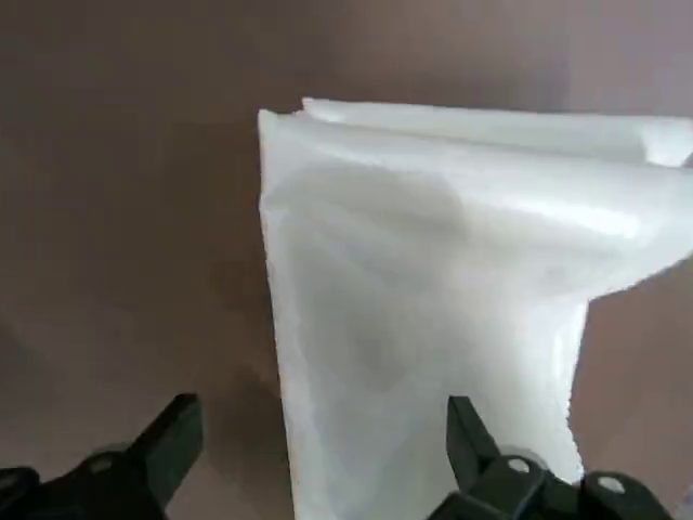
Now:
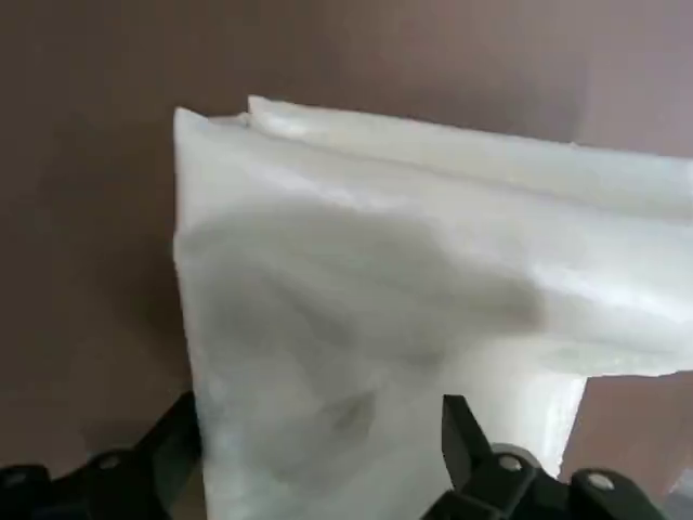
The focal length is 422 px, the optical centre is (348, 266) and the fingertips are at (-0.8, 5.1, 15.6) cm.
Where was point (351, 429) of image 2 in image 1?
[394, 363]
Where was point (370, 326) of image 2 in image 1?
[407, 265]
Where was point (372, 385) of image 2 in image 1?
[409, 322]
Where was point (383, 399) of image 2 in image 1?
[418, 335]
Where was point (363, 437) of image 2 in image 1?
[404, 372]
